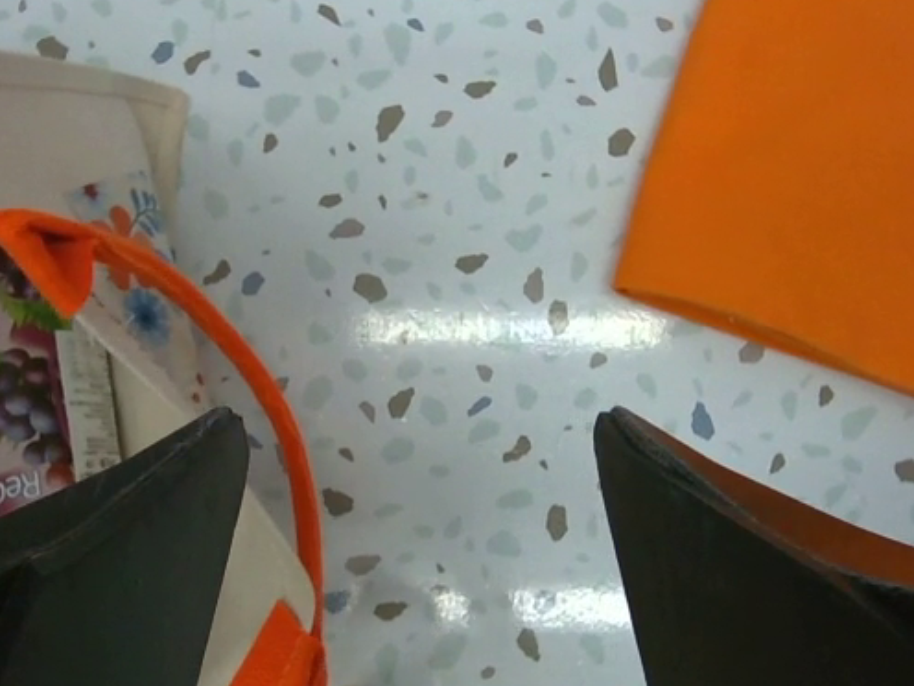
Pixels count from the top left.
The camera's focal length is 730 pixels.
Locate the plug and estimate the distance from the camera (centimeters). I can't find the plug in this picture.
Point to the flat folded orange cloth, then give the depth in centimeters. [824, 142], 40.4 cm
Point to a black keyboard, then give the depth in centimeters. I can't tell, because I don't see any black keyboard.
